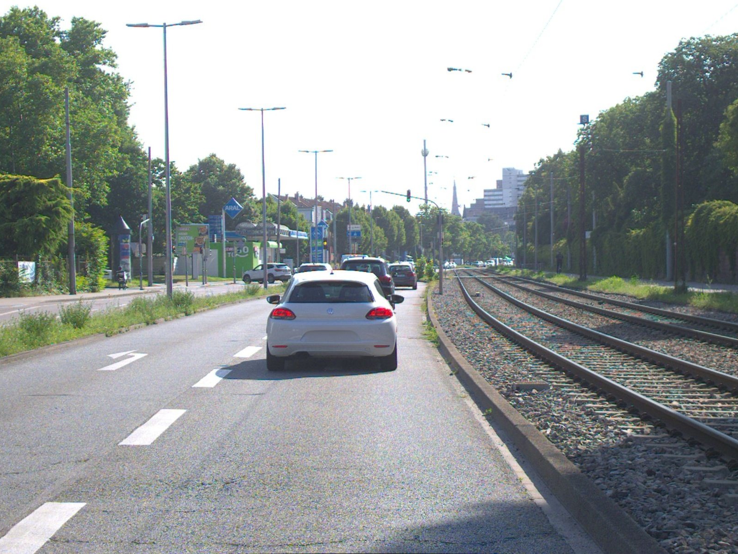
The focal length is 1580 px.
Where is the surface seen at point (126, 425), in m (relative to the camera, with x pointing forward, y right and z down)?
(14.88, -2.29, 1.39)

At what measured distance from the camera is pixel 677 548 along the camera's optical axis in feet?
26.3

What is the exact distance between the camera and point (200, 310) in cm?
4567

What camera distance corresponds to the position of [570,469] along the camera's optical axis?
1092 centimetres

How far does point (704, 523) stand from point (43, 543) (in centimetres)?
364

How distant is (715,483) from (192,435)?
18.1 feet

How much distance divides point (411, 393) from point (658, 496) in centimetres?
926

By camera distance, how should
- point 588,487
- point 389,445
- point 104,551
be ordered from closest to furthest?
1. point 104,551
2. point 588,487
3. point 389,445

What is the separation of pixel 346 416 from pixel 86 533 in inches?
284

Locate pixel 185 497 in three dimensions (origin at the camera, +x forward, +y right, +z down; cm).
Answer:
(1027, -119, 143)

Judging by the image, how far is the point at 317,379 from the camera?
2094cm

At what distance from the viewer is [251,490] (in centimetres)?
1060

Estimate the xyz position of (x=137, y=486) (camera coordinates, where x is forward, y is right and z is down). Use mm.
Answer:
(10835, -1588, 1430)

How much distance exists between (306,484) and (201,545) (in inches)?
93.0

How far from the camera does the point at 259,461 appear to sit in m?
12.2

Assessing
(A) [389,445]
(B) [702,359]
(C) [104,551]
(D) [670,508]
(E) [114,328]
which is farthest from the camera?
(E) [114,328]

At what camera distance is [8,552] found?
27.6ft

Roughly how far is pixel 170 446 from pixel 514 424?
310 cm

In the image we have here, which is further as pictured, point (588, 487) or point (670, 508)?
point (588, 487)

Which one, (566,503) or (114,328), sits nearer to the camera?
(566,503)

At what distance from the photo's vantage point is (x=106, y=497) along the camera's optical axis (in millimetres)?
10321

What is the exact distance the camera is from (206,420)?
15579mm
